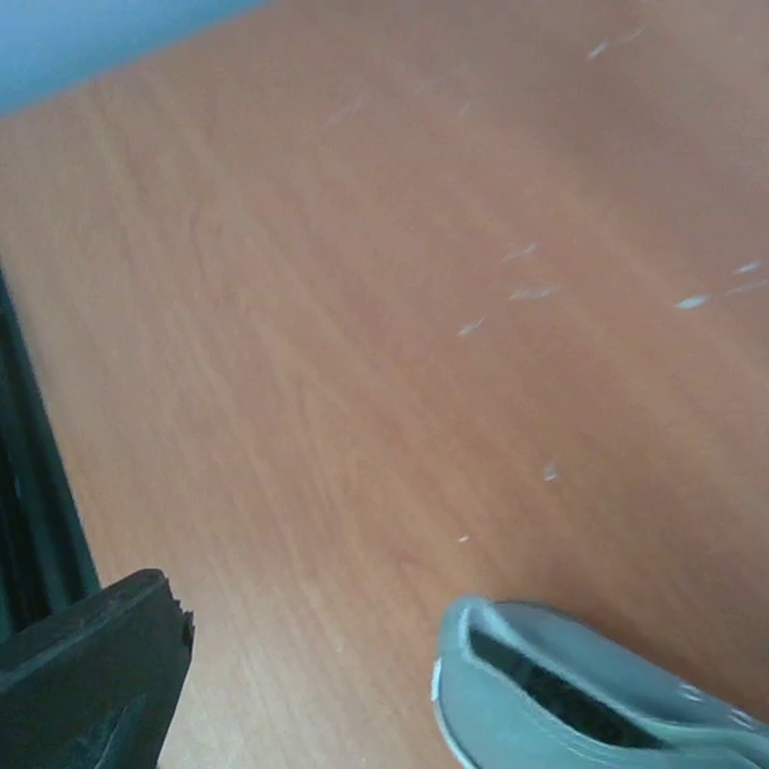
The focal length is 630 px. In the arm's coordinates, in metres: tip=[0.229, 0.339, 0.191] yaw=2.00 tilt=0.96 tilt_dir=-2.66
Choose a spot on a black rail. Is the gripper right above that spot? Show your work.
Black rail: at (7, 481)
Spot straight below the gripper: (514, 681)
Offset right in the picture ≈ -0.256 m
Offset up in the picture ≈ 0.091 m
Picture right, in the arm's axes = (cos(yaw), sin(yaw)) = (cos(2.00), sin(2.00)) = (-0.416, 0.909)
Picture up, in the arm's axes = (-sin(yaw), cos(yaw)) = (-0.909, -0.416)
Move = offset right × picture right + offset up × picture up = -0.256 × (-0.416, 0.909) + 0.091 × (-0.909, -0.416) = (0.024, -0.271) m
Goal = tip + move = (0.229, 0.339) + (0.024, -0.271) = (0.253, 0.068) m
Distance to move = √(0.024² + (-0.271)²) = 0.272 m
Lined up (within 0.02 m)? 0.272 ≥ 0.02, so no
